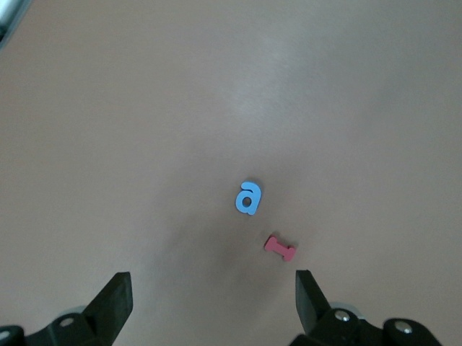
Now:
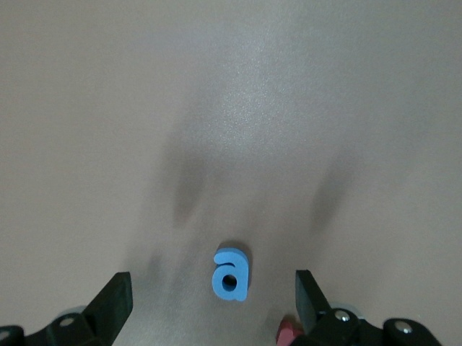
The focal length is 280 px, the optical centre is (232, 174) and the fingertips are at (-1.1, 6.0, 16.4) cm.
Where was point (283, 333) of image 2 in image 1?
[270, 240]
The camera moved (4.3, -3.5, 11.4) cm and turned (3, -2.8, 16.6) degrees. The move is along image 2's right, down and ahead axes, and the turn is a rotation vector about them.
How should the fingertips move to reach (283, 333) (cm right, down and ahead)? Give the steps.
Match in image 1: (270, 240)
Lens distortion: small
Without the rotation = (270, 240) rotated by (-3, 2.8, -16.6) degrees = (304, 240)
Parallax in y = 240 − 333 = -93 px
Pixels from centre = 240 − 174 = 66 px
Depth = (focal length × move down − pixels from centre × move ahead) / parallax = (280 × (-3.5) − 66 × 11.4) / (-93) = (-980 − 752.4) / (-93) = -1732.4 / (-93) = 18.6 cm
Right of the camera = (x − centre x) × depth / focal length = (283 − 232) × 18.6 / 280 = 3.4 cm
Down from the camera = (y − centre y) × depth / focal length = (333 − 174) × 18.6 / 280 = 10.6 cm
From the fingertips = (right, down, depth) − fingertips = (3.4, 10.6, 18.6) − (-1.1, 6.0, 16.4) = (4.5, 4.6, 2.2) cm
Would closing now pinch that exact spot? no
